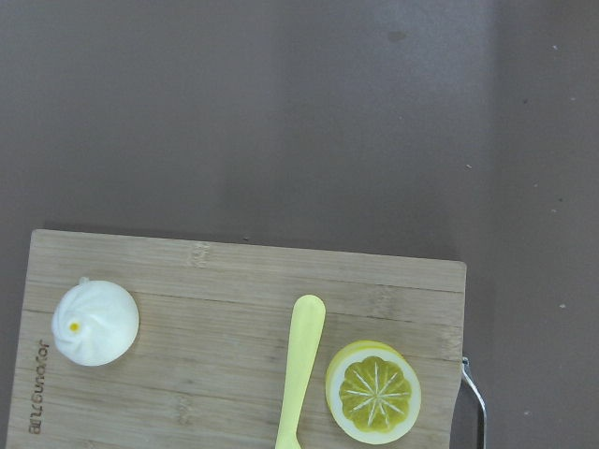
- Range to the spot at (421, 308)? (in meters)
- 0.289 m
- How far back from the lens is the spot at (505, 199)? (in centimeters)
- 30.2 cm
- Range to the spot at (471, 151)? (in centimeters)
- 30.8 cm
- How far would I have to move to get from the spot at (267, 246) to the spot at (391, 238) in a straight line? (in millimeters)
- 90 mm
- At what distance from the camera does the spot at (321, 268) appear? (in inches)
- 11.9 in
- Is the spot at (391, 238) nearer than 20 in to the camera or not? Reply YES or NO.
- YES
